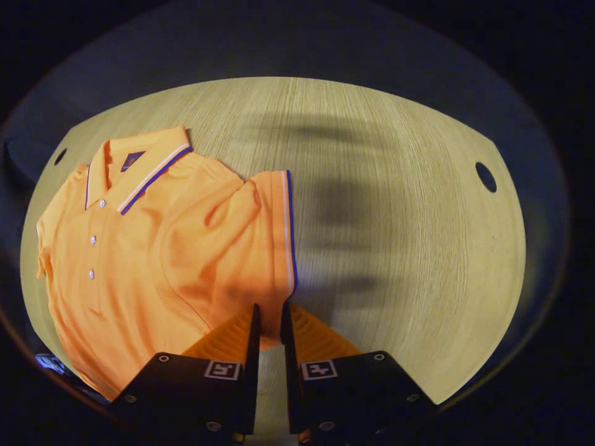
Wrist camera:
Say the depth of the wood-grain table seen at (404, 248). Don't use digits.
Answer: Sixteen centimetres
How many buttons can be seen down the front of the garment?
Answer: There are three buttons visible.
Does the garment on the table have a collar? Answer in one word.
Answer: Yes
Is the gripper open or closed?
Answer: The gripper is almost fully closed, with only a narrow gap between its fingers.
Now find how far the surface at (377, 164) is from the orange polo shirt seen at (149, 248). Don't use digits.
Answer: Twenty-four centimetres
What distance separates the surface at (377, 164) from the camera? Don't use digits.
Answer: Eighteen centimetres
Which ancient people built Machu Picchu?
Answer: The Incas
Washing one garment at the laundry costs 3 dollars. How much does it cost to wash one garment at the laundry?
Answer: It costs 3 dollars.
